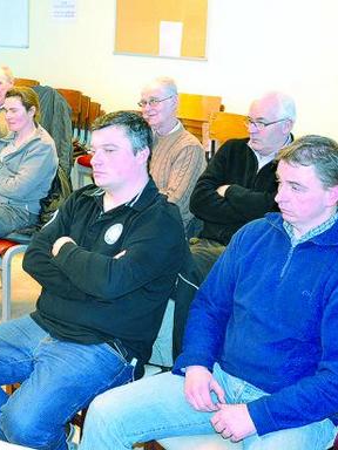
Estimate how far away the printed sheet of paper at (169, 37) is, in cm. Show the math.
Edge pixels: (171, 21), (169, 57)
Actual size ≈ 24.5 cm
Size in pixels = sqrt((171 - 169)^2 + (57 - 21)^2) = 36 px
Focal length ≈ 810 px
Depth = focal length * actual size / size in pixels = 810 * 24.5 / 36 = 551.2 cm
